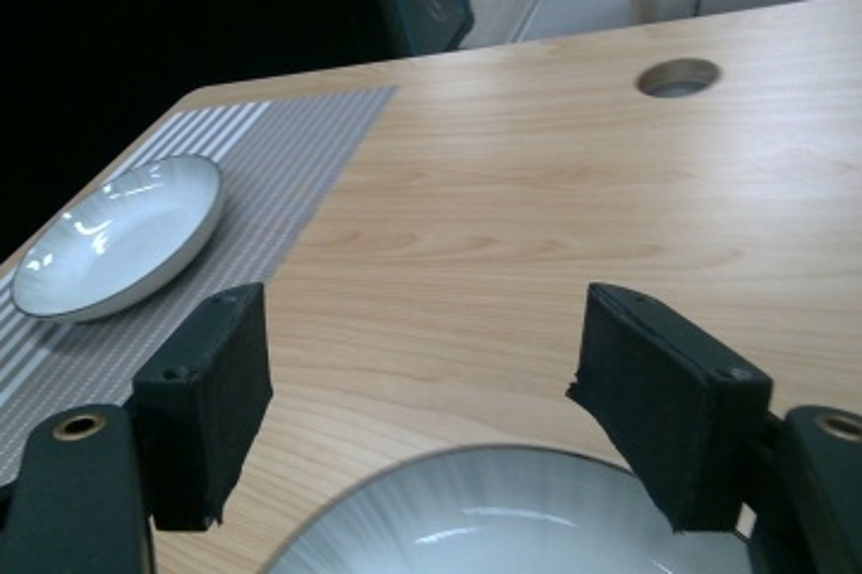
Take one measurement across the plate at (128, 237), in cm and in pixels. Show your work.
Actual span: about 17.3 cm
Opposite edges: (22, 312), (218, 174)
Span in the image = sqrt((218 - 22)^2 + (312 - 174)^2) = 240 px
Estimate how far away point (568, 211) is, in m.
0.295
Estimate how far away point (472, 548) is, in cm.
16.7
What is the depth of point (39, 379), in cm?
35.1
